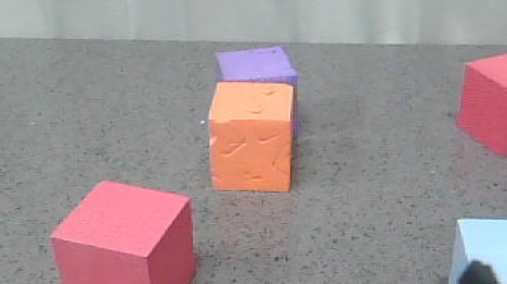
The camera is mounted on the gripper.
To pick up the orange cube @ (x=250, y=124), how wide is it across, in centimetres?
5.8
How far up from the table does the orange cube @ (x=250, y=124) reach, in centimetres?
6.3
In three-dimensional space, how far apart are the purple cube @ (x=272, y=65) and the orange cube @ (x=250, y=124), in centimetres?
9.7
